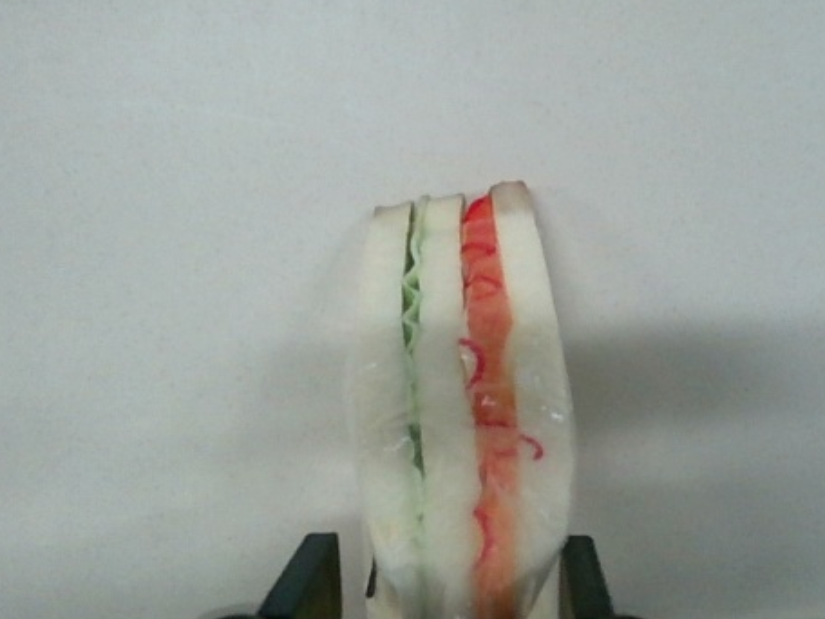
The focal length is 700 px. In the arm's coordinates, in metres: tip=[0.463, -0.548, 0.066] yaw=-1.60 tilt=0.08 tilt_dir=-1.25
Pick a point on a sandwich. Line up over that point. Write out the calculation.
Sandwich: pixel (465, 444)
Where the gripper would land: (452, 567)
Offset right in the picture: about 0.003 m
Offset up in the picture: about 0.029 m
Picture right, in the arm's axes = (cos(yaw), sin(yaw)) = (cos(-1.60), sin(-1.60)) = (-0.029, -1.000)
Picture up, in the arm's axes = (-sin(yaw), cos(yaw)) = (1.000, -0.029)
Move = offset right * picture right + offset up * picture up = 0.003 * (-0.029, -1.000) + 0.029 * (1.000, -0.029) = (0.029, -0.004) m
Goal = tip + move = (0.463, -0.548) + (0.029, -0.004) = (0.492, -0.552) m
Length of the move = sqrt(0.029^2 + (-0.004)^2) = 0.029 m
Lined up to begin with (within 0.02 m)? 0.029 >= 0.02, so no
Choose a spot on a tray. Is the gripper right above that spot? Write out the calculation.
Tray: pixel (735, 80)
Where the gripper would land: (452, 567)
Offset right in the picture: about 0.087 m
Offset up in the picture: about 0.123 m
Picture right, in the arm's axes = (cos(yaw), sin(yaw)) = (cos(-1.60), sin(-1.60)) = (-0.029, -1.000)
Picture up, in the arm's axes = (-sin(yaw), cos(yaw)) = (1.000, -0.029)
Move = offset right * picture right + offset up * picture up = 0.087 * (-0.029, -1.000) + 0.123 * (1.000, -0.029) = (0.120, -0.091) m
Goal = tip + move = (0.463, -0.548) + (0.120, -0.091) = (0.583, -0.639) m
Length of the move = sqrt(0.120^2 + (-0.091)^2) = 0.151 m
Lined up (within 0.02 m)? 0.151 >= 0.02, so no
